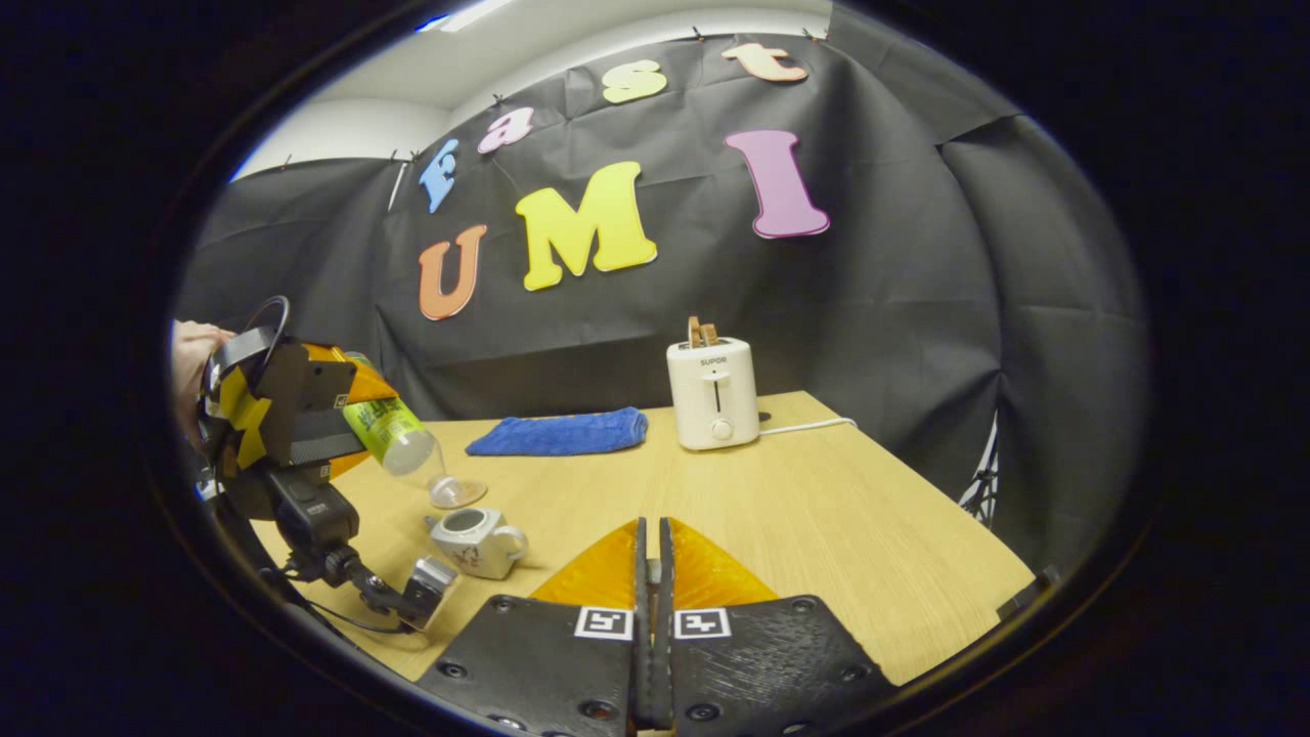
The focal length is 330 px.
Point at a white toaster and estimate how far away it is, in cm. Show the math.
Pixel: (711, 370)
Edge pixels: (673, 399), (754, 387)
Span in pixels = √((754 - 673)² + (399 - 387)²) = 82 px
Real span ≈ 11.9 cm
Depth = focal length · real span / span in pixels = 330 · 11.9 / 82 = 47.9 cm
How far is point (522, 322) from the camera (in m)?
0.775
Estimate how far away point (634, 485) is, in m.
0.397
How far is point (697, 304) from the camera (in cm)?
66.1
